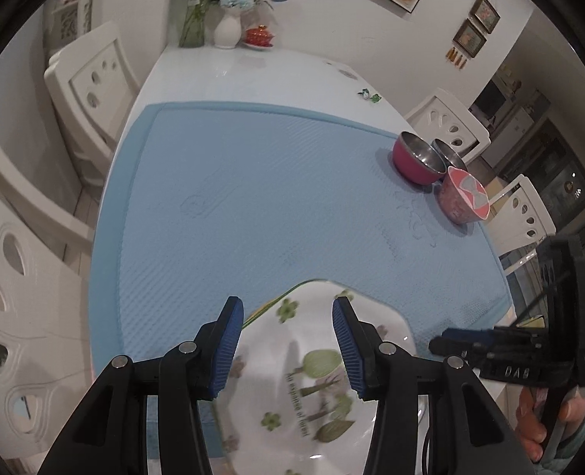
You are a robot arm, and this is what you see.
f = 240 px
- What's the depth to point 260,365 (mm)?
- 161 millimetres
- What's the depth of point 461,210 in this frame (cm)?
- 37.3 centimetres
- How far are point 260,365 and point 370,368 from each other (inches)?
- 4.6 inches
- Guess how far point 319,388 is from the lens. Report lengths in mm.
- 172 millimetres
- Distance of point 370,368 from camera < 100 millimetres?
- yes
